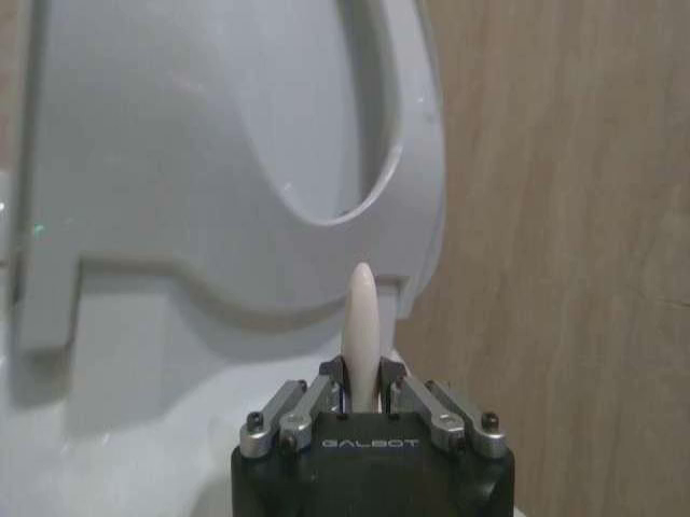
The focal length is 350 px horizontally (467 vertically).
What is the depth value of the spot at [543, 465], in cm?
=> 58.3cm
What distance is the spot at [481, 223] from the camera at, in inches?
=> 27.2in
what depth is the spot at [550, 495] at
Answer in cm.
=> 57.4cm
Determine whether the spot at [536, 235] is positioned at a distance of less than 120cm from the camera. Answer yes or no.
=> yes
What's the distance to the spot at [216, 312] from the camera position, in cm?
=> 27.9cm
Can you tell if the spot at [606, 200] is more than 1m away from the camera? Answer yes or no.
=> no
